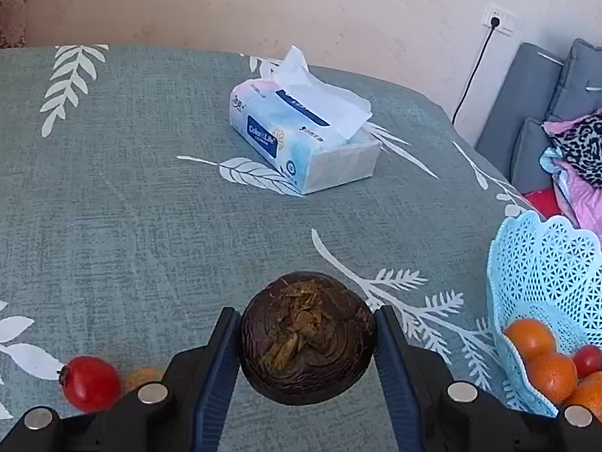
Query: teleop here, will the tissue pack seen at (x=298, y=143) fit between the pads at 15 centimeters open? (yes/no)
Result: yes
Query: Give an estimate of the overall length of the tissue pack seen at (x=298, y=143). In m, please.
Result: approx. 0.146 meters
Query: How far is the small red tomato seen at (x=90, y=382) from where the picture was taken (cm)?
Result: approx. 14.9 centimeters
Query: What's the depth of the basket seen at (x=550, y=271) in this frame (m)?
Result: approx. 0.310 meters
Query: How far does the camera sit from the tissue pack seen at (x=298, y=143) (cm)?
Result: approx. 31.4 centimeters
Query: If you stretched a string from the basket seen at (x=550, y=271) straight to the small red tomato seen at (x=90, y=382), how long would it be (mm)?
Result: approx. 357 millimeters
